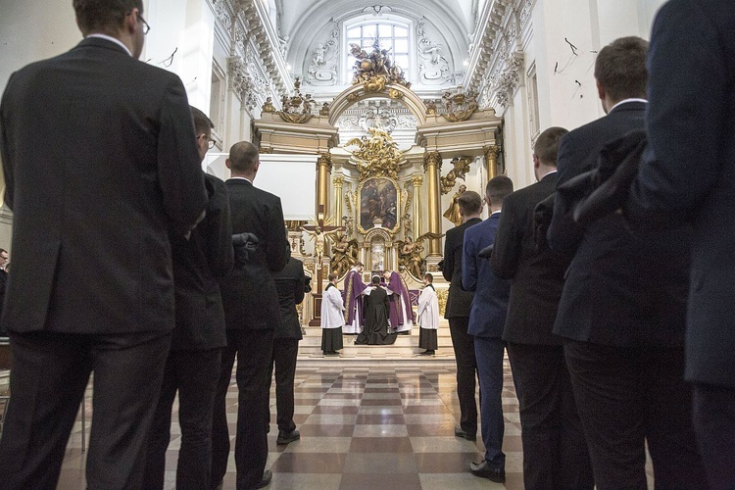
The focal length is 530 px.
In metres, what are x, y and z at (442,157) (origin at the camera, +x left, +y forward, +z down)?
(-2.58, 18.16, -3.02)

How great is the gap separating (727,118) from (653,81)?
146 millimetres

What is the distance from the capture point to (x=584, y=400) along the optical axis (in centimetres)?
156

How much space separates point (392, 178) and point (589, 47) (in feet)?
41.0

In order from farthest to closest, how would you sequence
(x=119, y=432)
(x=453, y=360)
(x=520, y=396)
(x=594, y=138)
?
(x=453, y=360) > (x=520, y=396) > (x=594, y=138) > (x=119, y=432)

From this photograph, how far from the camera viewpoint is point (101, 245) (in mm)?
1385

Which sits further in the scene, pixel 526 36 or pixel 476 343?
pixel 526 36

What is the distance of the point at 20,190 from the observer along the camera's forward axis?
1444 mm

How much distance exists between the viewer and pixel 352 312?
12000 mm

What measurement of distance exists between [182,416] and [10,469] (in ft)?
2.35

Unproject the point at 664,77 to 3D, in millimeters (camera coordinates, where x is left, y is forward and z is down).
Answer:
(-560, 993, -314)

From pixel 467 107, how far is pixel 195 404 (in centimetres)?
1690

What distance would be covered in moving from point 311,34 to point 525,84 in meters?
12.4

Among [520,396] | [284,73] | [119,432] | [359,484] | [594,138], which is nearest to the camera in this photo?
[119,432]

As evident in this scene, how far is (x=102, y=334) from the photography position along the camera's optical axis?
140 cm

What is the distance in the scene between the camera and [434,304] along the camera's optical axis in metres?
10.4

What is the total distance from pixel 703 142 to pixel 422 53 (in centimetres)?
2360

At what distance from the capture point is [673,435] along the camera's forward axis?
1461 millimetres

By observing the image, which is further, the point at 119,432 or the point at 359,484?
the point at 359,484

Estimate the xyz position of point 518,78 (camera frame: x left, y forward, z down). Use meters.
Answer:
(-4.13, 14.39, -4.53)

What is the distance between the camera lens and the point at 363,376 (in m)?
7.98

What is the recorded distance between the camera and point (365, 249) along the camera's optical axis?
1883 cm

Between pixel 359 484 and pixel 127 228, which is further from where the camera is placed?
pixel 359 484
